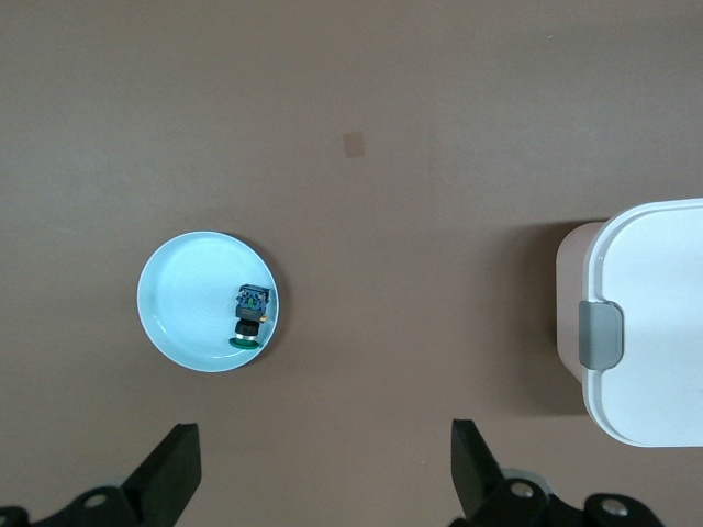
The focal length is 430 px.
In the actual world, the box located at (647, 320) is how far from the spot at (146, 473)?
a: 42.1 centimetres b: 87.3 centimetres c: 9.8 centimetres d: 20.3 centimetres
a
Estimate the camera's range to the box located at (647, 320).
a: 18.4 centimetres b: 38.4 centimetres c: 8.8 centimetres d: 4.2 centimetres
b
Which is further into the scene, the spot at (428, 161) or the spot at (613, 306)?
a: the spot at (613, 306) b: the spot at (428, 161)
b
